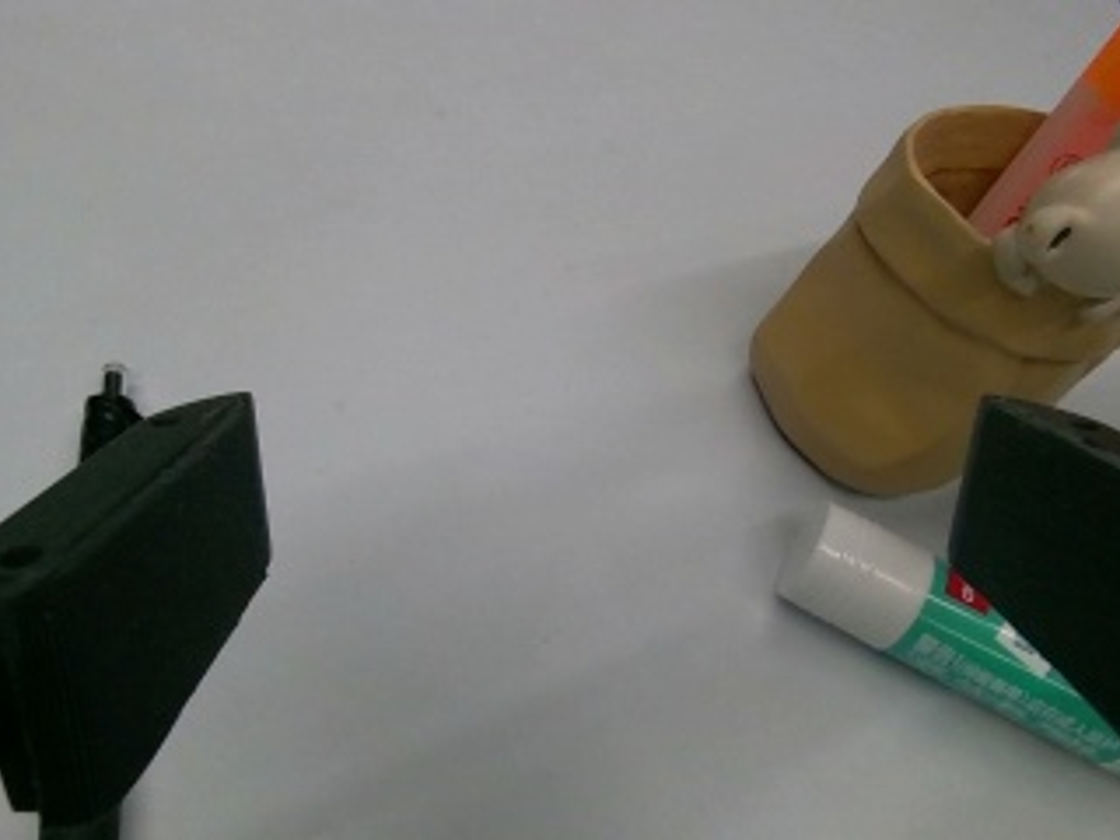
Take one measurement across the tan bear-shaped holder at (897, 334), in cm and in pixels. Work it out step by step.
True span ~ 6.4 cm
Edges: (844, 224), (1063, 392)
Apparent span = sqrt((1063 - 844)**2 + (392 - 224)**2) = 276 px
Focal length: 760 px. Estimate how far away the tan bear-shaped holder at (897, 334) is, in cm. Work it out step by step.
Distance = focal length * true span / apparent span = 760 * 6.4 / 276 = 17.6 cm
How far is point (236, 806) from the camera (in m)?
0.139
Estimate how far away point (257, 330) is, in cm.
20.5
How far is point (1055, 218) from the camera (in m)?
0.134
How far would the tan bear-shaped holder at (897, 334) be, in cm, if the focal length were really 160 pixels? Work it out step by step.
Distance = focal length * true span / apparent span = 160 * 6.4 / 276 = 3.7 cm
